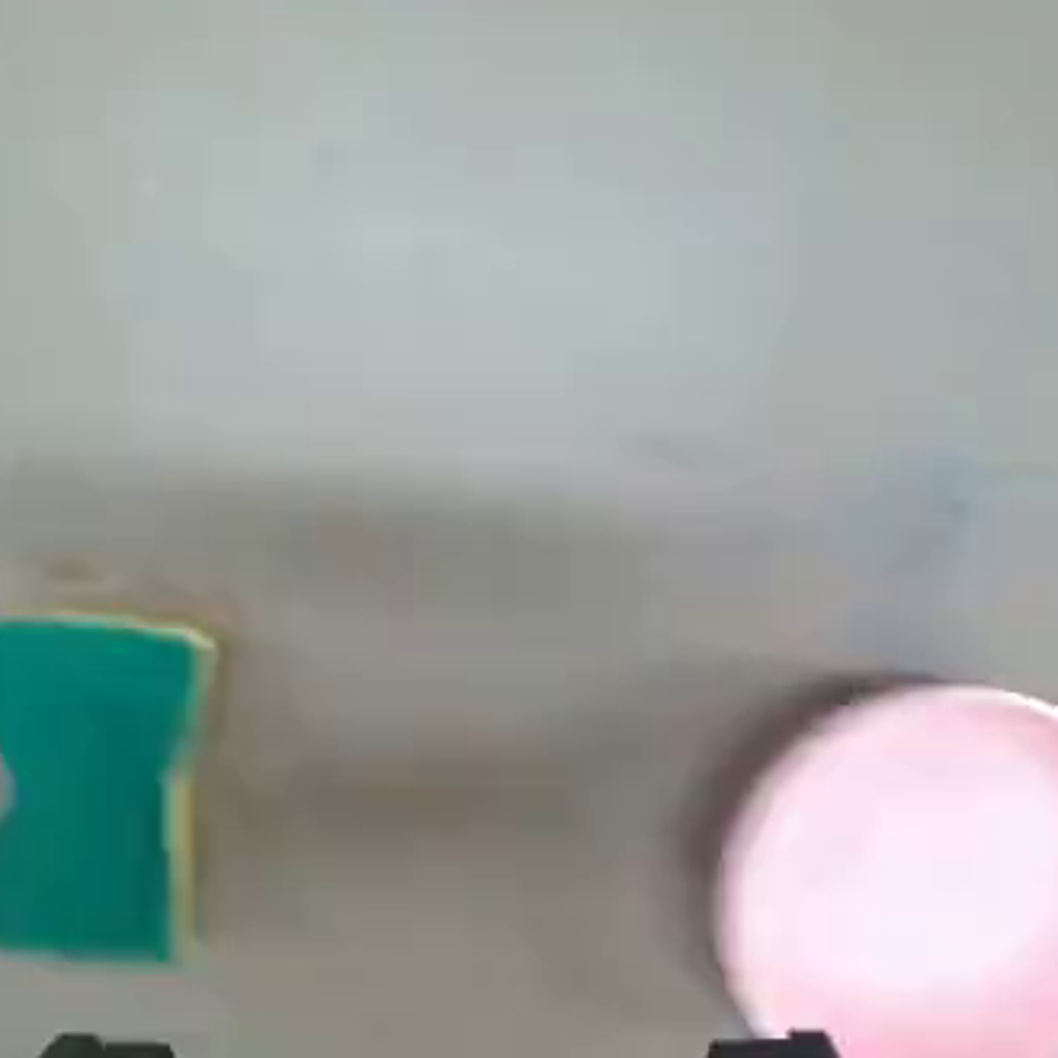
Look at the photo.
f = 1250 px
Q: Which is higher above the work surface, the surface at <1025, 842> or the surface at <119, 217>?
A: The surface at <1025, 842>
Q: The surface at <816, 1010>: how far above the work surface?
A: 2.9 centimeters
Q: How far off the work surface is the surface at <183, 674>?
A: 2.8 centimeters
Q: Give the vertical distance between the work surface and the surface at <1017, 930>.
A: 2.2 centimeters
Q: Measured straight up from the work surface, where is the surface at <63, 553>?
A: 0.0 centimeters
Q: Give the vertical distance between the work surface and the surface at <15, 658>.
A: 2.8 centimeters
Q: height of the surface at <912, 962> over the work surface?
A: 2.0 centimeters
